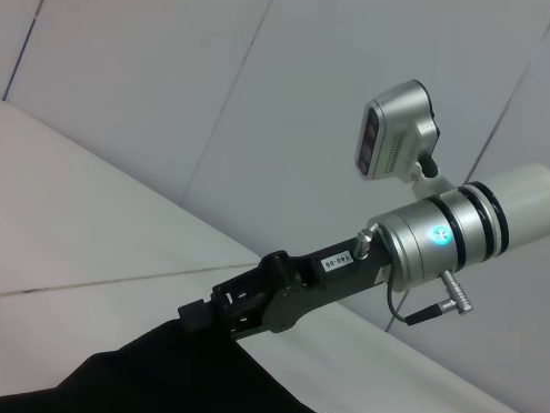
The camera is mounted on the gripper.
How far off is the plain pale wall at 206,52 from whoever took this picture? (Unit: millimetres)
975

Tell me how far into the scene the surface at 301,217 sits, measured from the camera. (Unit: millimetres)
932

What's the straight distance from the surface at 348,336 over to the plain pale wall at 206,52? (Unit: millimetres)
454

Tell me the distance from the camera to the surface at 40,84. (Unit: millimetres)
1082

